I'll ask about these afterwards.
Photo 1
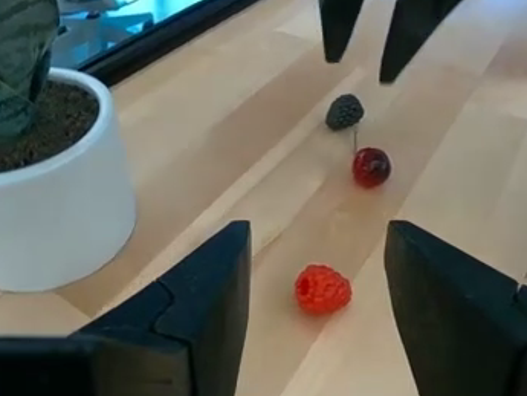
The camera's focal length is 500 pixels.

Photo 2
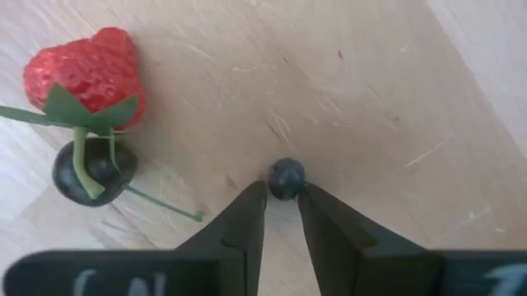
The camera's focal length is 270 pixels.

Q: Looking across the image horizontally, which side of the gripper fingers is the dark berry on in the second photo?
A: left
